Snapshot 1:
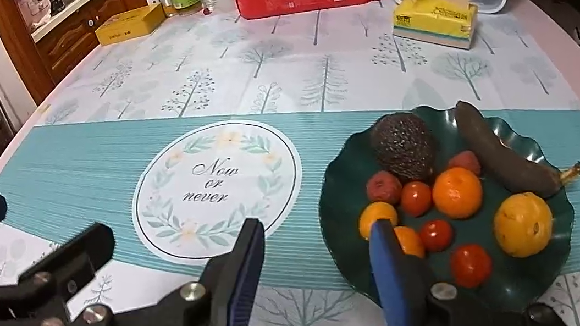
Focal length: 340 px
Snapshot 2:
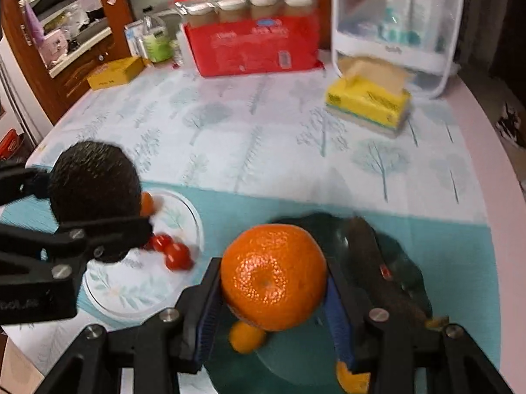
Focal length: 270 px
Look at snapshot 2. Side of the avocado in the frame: left.
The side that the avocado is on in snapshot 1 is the right.
